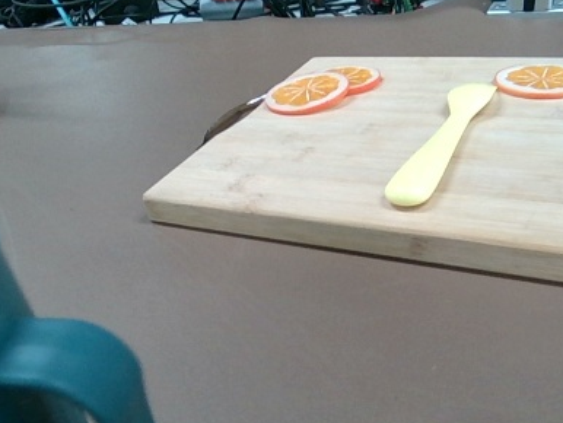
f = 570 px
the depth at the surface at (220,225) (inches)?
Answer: About 11.6in.
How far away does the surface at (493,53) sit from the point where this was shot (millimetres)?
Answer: About 472mm.
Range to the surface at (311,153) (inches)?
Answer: About 12.9in.
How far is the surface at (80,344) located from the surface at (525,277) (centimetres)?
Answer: About 18.5cm.
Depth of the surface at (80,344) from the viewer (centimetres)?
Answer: About 11.1cm.
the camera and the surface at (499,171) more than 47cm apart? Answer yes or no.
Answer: No.
